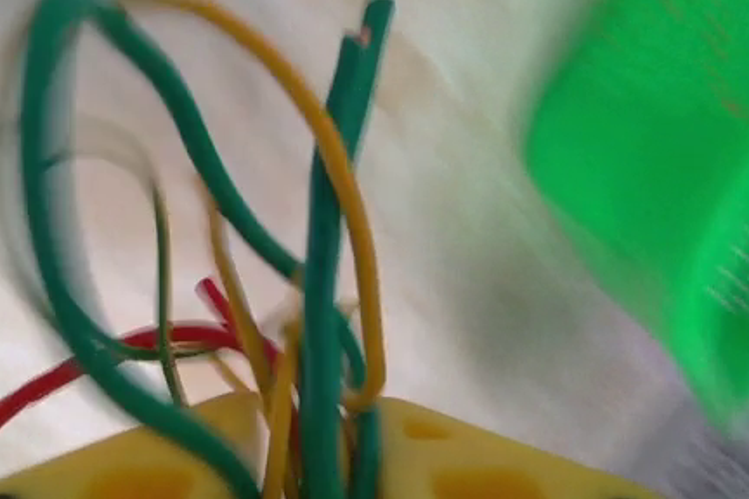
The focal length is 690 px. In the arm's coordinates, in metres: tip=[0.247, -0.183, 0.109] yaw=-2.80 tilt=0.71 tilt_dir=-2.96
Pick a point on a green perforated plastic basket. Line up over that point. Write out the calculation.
Green perforated plastic basket: pixel (703, 137)
Spot straight below the gripper: (47, 165)
Offset right in the picture ≈ 0.164 m
Offset up in the picture ≈ -0.017 m (measured in the arm's xy plane; from this camera angle, the point appears above the landing spot)
Picture right, in the arm's axes = (cos(yaw), sin(yaw)) = (cos(-2.80), sin(-2.80)) = (-0.942, -0.335)
Picture up, in the arm's axes = (-sin(yaw), cos(yaw)) = (0.335, -0.942)
Move = offset right × picture right + offset up × picture up = 0.164 × (-0.942, -0.335) + (-0.017) × (0.335, -0.942) = (-0.160, -0.039) m
Target = tip + move = (0.247, -0.183) + (-0.160, -0.039) = (0.087, -0.222) m
Length of the move = √((-0.160)² + (-0.039)²) = 0.165 m
Lined up already (within 0.02 m)? 0.165 ≥ 0.02, so no
